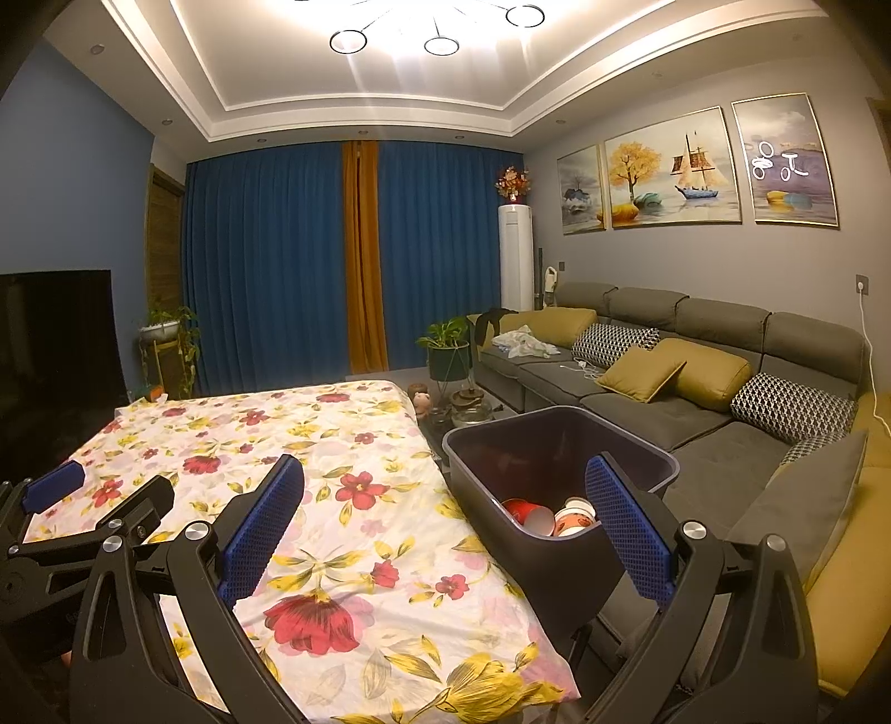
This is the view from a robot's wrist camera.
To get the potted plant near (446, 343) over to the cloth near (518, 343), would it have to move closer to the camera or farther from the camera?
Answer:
Farther
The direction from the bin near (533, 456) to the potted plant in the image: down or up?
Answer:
Up
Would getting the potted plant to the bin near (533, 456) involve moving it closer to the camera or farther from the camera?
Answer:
Closer
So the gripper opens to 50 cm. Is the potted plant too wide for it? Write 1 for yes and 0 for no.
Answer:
0
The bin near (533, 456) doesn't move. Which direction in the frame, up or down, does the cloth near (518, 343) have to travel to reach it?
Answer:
Down
